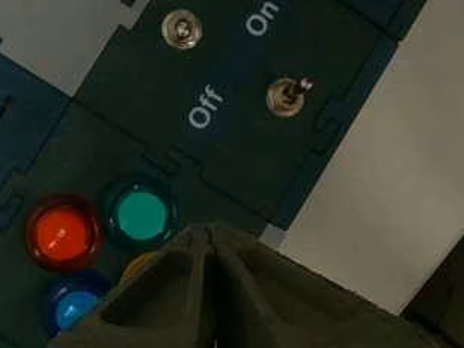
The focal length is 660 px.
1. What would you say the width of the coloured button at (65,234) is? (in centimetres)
3.1 centimetres
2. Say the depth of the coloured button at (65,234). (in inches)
10.4 inches
